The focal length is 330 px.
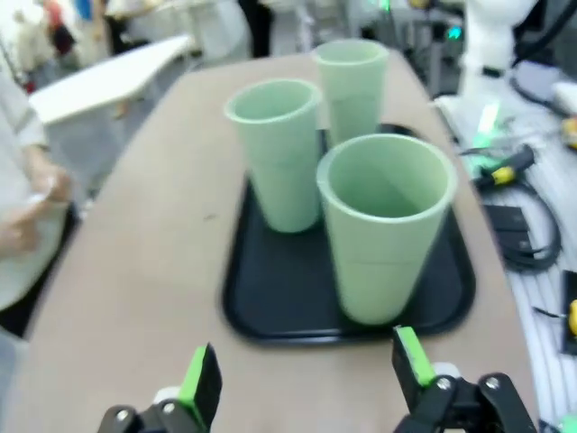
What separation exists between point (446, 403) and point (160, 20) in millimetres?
4344

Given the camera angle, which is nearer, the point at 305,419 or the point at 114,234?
the point at 305,419

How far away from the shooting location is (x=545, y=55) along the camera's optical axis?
4.751ft

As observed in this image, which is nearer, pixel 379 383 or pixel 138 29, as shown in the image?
pixel 379 383

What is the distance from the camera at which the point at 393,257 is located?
19.7 cm

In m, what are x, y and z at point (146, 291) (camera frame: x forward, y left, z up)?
(0.357, 0.166, -0.083)

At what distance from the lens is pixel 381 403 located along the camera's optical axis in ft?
0.798

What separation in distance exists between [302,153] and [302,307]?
0.488 feet

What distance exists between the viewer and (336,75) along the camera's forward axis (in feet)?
1.127

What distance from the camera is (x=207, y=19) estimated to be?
315.4 centimetres

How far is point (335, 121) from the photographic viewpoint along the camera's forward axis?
0.403 m

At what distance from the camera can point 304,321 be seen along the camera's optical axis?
0.306 meters

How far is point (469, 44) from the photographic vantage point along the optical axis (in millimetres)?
578

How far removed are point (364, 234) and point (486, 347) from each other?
195 mm

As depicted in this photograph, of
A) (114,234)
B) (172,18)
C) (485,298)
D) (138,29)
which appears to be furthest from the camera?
(138,29)

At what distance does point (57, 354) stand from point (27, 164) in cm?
40.4

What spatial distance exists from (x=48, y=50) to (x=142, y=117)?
1984 mm

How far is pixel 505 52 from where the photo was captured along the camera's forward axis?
534mm

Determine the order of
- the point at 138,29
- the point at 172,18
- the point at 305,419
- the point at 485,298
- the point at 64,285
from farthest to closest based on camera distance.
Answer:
the point at 138,29, the point at 172,18, the point at 64,285, the point at 485,298, the point at 305,419

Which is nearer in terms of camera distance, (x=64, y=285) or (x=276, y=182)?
(x=276, y=182)

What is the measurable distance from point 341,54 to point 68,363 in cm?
51.2

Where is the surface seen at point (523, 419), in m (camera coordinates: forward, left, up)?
(0.063, -0.068, -0.057)

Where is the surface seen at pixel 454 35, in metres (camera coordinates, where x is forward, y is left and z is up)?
(2.364, -1.518, 1.686)
